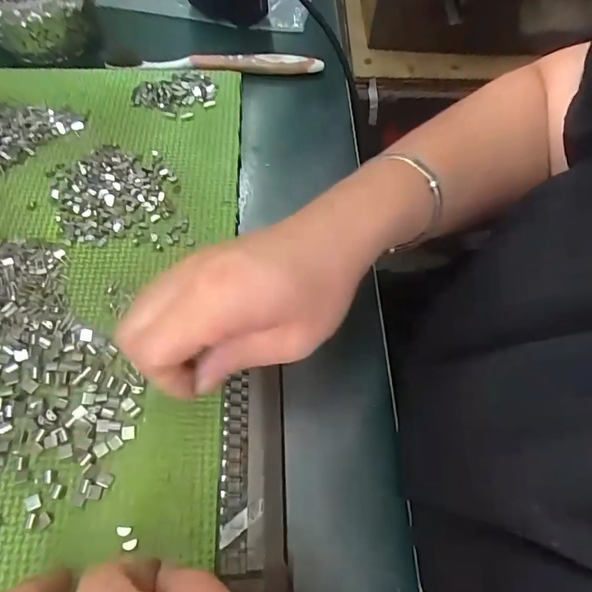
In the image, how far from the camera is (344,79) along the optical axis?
0.390 metres

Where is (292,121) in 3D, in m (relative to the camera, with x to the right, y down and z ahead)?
(-0.003, -0.142, 0.355)

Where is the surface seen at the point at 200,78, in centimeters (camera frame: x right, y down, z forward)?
(-7.9, -18.0, 36.0)

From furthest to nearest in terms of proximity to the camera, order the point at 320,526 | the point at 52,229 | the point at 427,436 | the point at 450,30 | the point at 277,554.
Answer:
1. the point at 450,30
2. the point at 52,229
3. the point at 320,526
4. the point at 277,554
5. the point at 427,436

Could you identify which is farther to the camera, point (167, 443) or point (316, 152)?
point (316, 152)

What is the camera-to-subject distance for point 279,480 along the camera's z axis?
220 mm

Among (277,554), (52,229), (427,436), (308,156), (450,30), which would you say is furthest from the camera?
(450,30)

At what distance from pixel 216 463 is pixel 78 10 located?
37.5 centimetres

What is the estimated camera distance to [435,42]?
1.340 feet

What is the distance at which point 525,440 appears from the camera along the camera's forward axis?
0.139m

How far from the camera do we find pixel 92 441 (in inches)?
8.91

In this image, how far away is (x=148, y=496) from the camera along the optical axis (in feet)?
0.719

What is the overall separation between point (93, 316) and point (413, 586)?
0.739ft

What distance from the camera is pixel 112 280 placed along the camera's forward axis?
0.903 feet

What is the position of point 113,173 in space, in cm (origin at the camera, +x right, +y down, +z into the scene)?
(-12.9, -8.6, 30.8)

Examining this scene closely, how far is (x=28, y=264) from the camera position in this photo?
274 mm

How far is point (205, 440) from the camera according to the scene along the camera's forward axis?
232 millimetres

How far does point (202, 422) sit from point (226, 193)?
6.25 inches

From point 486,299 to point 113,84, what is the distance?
340mm

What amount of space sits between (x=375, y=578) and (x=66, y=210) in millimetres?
289

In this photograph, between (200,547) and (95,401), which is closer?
(200,547)

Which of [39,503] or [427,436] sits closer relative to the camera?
[427,436]

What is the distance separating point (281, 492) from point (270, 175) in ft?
0.736
